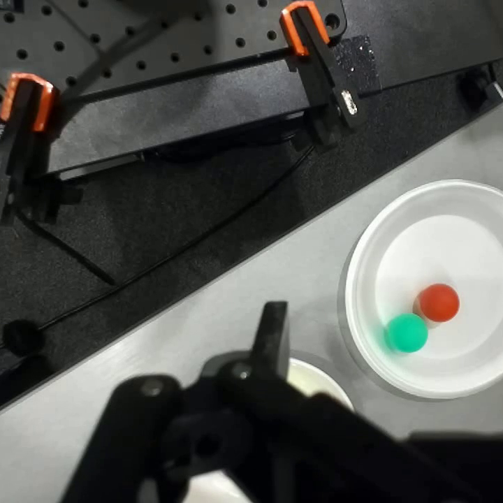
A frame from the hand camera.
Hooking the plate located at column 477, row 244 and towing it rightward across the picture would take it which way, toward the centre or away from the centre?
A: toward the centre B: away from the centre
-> B
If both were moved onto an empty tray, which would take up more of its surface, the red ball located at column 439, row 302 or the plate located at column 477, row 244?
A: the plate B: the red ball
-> A
